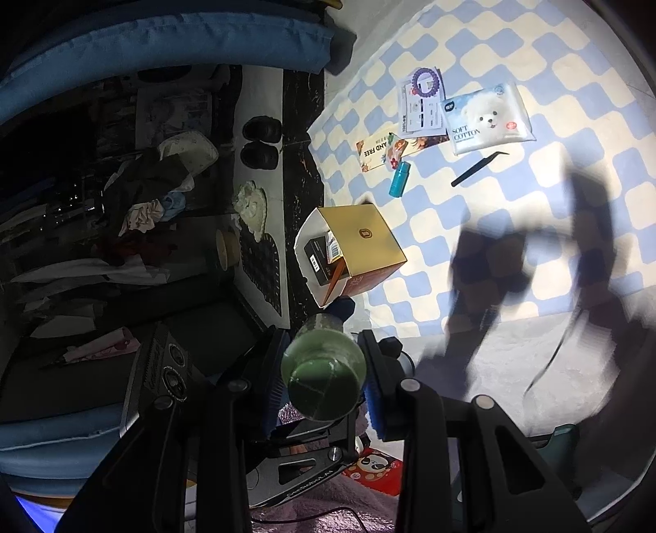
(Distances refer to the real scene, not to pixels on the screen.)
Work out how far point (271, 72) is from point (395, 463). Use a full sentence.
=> A straight line from point (271, 72) to point (395, 463) would be 1.447 m long.
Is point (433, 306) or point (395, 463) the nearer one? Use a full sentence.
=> Between point (395, 463) and point (433, 306), the nearer to the camera turns out to be point (433, 306).
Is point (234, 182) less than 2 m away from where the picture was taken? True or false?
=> true
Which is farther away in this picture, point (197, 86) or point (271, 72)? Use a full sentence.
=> For point (197, 86) versus point (271, 72), the deeper object is point (197, 86).
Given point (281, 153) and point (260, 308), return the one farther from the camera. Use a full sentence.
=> Of point (281, 153) and point (260, 308), the one sitting further away is point (260, 308).
